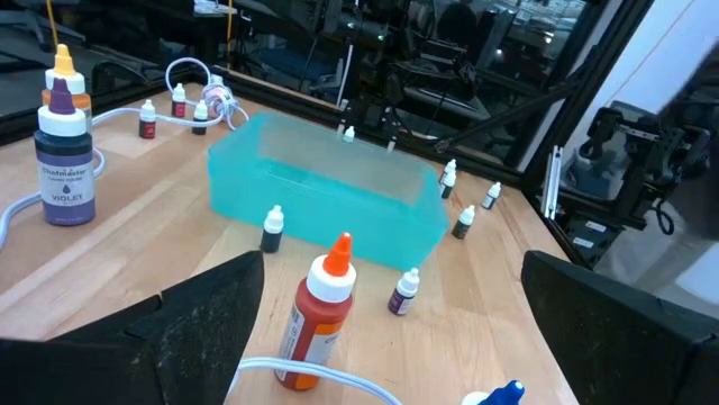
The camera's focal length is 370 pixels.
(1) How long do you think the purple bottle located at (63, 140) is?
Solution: Roughly 118 mm
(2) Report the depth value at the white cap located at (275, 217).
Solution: Roughly 342 mm
